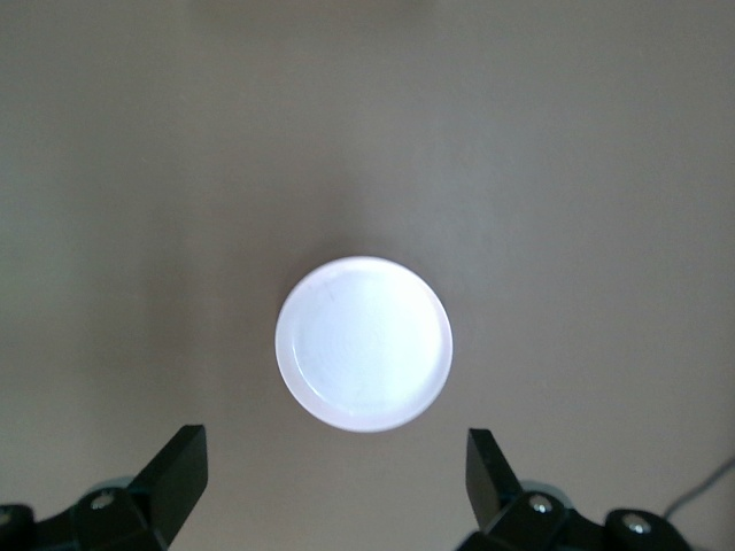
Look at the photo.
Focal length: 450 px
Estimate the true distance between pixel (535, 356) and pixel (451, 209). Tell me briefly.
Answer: ~18.3 centimetres
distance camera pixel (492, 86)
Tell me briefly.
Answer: Somewhere near 45.4 centimetres.
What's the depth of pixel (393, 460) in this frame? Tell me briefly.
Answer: Its depth is about 50.0 centimetres.
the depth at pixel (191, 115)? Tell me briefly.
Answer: Estimated at 47.2 centimetres.
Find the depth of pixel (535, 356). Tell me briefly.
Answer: Looks like 47.9 centimetres.
